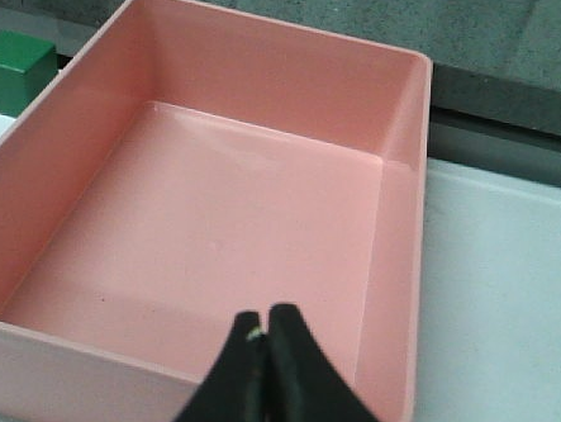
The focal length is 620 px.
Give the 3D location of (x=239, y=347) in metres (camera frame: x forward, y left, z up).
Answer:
(0.096, 0.006, -0.021)

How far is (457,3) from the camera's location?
58.5 centimetres

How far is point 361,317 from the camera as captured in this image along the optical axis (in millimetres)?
418

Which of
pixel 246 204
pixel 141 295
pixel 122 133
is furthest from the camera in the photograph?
pixel 122 133

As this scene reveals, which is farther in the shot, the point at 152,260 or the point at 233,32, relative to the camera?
the point at 233,32

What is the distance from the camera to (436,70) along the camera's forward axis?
0.498 meters

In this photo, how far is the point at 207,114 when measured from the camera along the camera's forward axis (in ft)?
1.801

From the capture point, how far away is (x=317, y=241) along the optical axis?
461 mm

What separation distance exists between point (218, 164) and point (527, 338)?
0.851 feet

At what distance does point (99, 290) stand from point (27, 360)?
4.73 inches

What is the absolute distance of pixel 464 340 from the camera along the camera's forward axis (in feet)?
1.388

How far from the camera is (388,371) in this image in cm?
31.1

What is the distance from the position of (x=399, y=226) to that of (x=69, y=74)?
23.2cm

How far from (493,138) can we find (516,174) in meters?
0.044

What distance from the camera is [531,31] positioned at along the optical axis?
0.561m

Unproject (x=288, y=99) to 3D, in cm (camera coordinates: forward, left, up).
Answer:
(52.5, -0.6, 9.5)

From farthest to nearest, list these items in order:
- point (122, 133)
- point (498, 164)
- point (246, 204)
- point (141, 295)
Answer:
point (498, 164)
point (122, 133)
point (246, 204)
point (141, 295)

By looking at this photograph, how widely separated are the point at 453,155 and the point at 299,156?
0.143 m

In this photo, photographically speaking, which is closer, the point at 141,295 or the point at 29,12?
the point at 141,295

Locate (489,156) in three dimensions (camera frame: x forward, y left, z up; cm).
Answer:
(55.6, -18.4, 4.8)

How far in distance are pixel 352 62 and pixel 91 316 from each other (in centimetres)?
27.5

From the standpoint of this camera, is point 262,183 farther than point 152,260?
Yes

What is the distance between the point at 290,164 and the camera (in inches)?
20.41
